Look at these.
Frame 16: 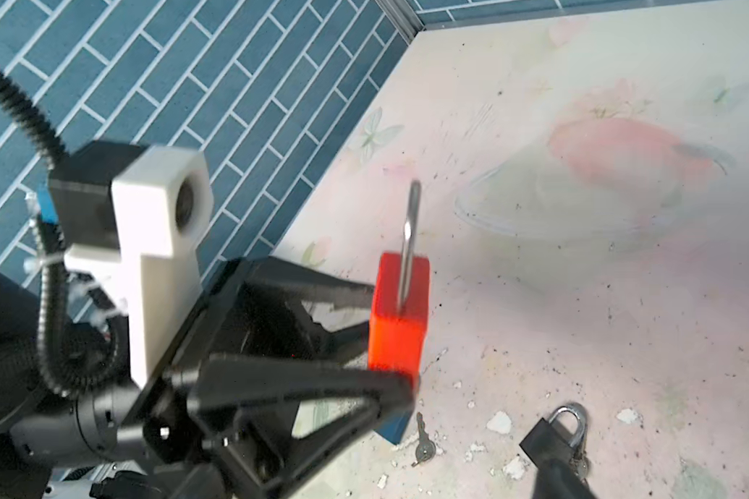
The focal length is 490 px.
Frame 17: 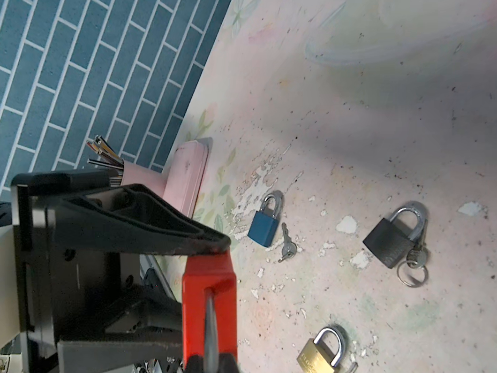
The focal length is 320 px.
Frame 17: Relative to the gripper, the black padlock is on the right.
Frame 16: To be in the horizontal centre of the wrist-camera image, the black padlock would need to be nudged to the left.
